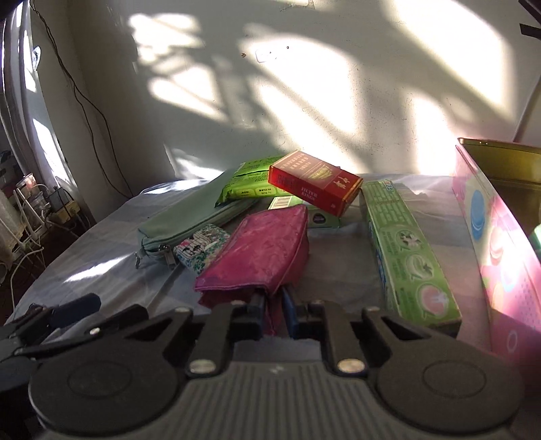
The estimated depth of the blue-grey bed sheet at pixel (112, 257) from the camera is 13.3 inches.
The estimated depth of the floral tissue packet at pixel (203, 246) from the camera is 9.9 inches.
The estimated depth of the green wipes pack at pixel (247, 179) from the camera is 12.5 inches.
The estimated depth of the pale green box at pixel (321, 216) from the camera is 10.4 inches.
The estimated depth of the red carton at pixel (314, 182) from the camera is 9.5 inches.
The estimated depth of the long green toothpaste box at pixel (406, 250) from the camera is 6.7 inches.
